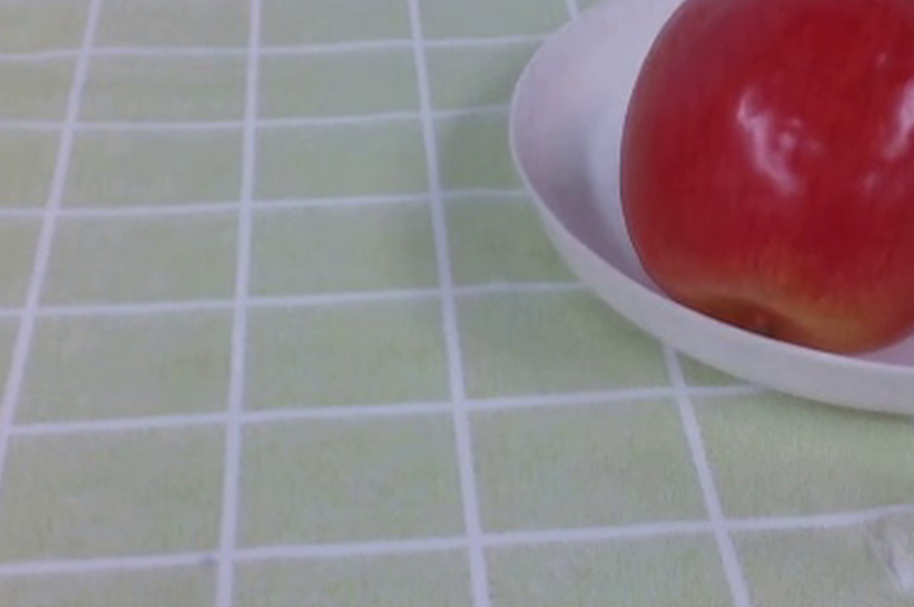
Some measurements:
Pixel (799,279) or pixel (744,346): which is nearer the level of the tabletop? pixel (744,346)
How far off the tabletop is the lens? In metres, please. 0.214
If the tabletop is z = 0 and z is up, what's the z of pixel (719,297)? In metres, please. 0.027
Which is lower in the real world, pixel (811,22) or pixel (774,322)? pixel (774,322)
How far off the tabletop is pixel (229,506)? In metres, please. 0.000
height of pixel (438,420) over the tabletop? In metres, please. 0.000
